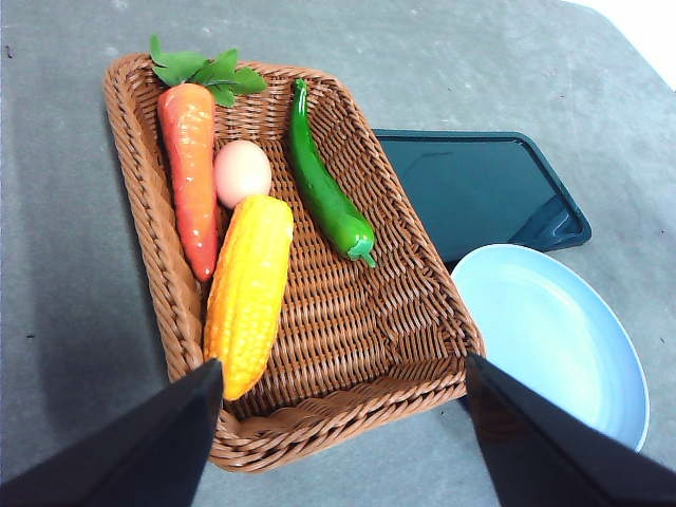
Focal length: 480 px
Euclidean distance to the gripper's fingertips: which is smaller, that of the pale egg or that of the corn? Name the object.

corn

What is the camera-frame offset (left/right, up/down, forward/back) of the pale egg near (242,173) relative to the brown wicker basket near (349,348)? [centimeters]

7.8 left, 12.7 up and 0.1 back

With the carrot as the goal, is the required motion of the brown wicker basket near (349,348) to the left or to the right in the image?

left

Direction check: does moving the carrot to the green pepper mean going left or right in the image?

right

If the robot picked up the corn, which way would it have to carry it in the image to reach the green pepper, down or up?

up

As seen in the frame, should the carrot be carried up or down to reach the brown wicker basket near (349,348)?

down

